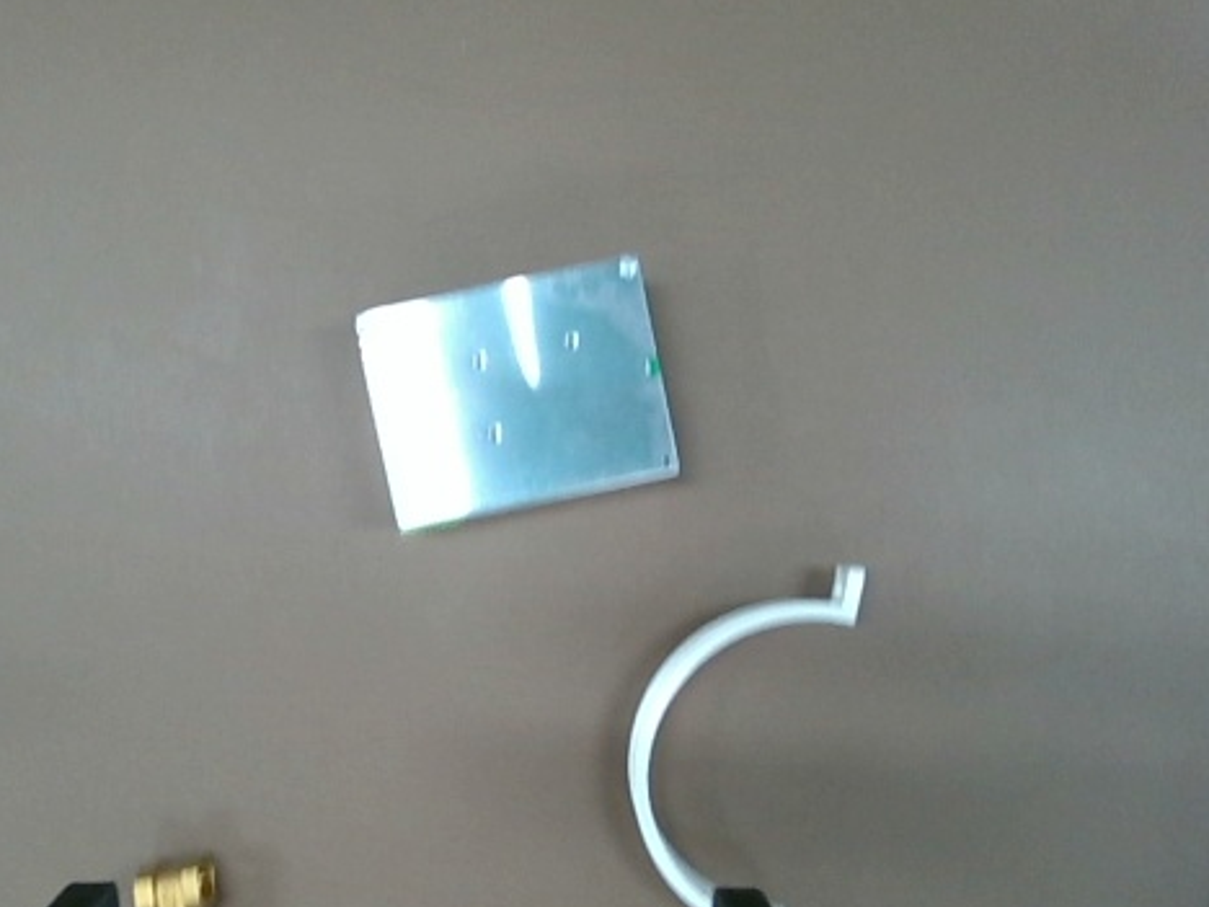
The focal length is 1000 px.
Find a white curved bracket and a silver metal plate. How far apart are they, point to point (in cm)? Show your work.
White curved bracket: at (840, 611), depth ≈ 46.4 cm
Silver metal plate: at (517, 386), depth ≈ 45.1 cm
Offset in the image plane ≈ 18.2 cm
Depth offset = 46.4 − 45.1 = 1.3 cm
Total distance = √(offset in the image plane² + depth offset²) = √(18.2² + 1.3²) = 18.2 cm
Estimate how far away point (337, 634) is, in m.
0.502
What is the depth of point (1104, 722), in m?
0.487
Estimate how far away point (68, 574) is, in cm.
50.5
